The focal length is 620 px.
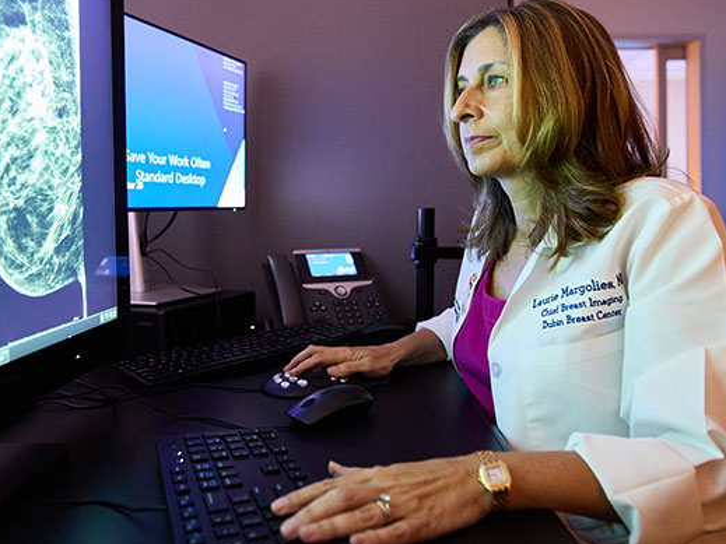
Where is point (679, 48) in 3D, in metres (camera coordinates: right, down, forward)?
(1.93, -1.37, 3.79)

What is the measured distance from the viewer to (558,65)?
0.99 m

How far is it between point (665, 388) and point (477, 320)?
1.51 feet

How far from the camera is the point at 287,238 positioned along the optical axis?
5.70 feet

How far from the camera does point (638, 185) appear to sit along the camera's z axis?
92 cm

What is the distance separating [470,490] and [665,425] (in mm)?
267

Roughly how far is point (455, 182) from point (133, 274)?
2.98 feet

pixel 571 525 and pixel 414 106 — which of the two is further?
pixel 414 106

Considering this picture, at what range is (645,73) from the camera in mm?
5734

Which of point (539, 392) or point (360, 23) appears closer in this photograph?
point (539, 392)

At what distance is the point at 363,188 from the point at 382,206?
3.0 inches

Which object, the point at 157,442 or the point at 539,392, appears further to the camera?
the point at 539,392

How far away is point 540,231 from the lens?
987 millimetres

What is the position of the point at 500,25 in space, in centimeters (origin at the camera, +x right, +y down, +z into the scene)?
(24, -43, 107)

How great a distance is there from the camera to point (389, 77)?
5.64 ft

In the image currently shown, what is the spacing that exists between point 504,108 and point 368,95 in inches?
29.4

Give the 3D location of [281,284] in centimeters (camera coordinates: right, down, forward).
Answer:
(-20, 3, 152)

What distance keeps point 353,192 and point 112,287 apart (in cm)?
95

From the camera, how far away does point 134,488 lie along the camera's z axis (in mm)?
589

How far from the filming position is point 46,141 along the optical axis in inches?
27.1

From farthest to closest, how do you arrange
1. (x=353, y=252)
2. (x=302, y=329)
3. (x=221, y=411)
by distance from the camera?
(x=353, y=252) > (x=302, y=329) > (x=221, y=411)

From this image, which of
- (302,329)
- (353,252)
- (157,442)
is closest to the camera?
(157,442)

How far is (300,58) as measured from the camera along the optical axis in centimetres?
169
